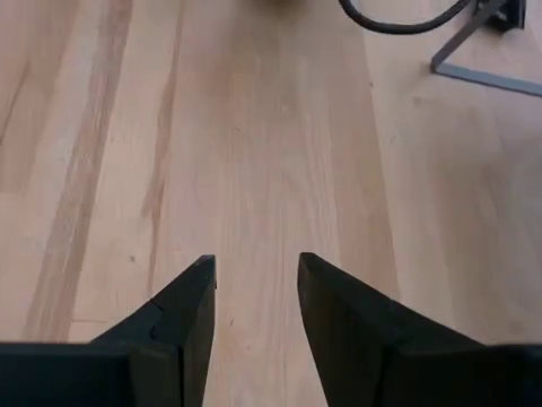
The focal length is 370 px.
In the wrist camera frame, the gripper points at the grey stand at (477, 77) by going up.
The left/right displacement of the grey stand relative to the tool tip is 27 cm to the right.
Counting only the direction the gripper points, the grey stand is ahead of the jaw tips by 32 cm.
